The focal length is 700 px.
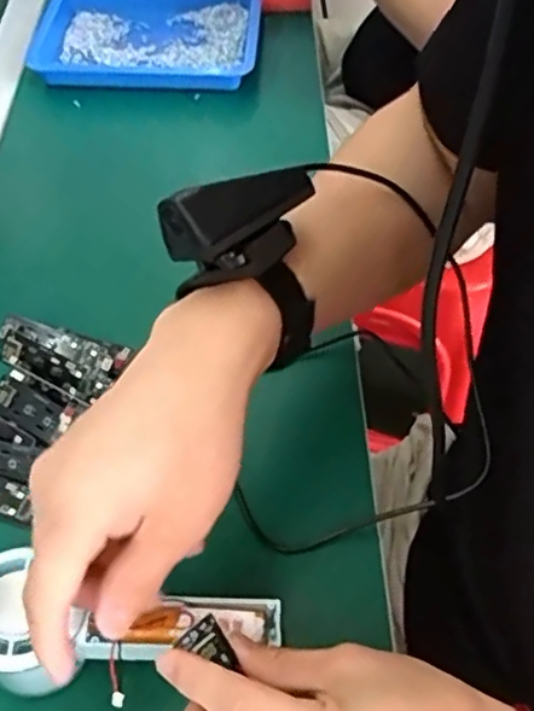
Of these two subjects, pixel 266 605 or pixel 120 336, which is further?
pixel 120 336

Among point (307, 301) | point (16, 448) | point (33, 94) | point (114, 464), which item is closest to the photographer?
point (114, 464)

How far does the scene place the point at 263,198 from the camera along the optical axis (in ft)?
1.05

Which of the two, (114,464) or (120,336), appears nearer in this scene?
(114,464)

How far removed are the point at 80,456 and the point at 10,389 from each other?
0.615ft

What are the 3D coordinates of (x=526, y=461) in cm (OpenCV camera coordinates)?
(12.4, 5.1, 33.2)

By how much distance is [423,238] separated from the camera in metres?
0.40

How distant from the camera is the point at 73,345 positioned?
1.587ft

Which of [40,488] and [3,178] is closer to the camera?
[40,488]

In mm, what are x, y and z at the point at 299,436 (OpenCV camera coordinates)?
(20, 52, 440)

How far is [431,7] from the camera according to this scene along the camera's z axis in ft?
2.02

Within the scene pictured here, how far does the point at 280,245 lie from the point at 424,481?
0.30m

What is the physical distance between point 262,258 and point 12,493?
0.710 ft

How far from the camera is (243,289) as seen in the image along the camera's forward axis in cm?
31.9

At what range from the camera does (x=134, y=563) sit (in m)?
0.28

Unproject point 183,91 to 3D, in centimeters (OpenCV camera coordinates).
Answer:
(-8.1, -25.1, 70.5)

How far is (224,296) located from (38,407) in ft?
0.60

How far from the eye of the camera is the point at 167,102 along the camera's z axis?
0.70m

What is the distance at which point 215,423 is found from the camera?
0.28 m

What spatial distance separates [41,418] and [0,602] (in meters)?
0.15

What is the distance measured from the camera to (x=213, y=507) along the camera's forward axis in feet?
0.94

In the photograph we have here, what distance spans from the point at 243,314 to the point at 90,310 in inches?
13.42

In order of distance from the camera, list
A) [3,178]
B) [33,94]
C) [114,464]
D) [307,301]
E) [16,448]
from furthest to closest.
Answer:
[33,94], [3,178], [16,448], [307,301], [114,464]
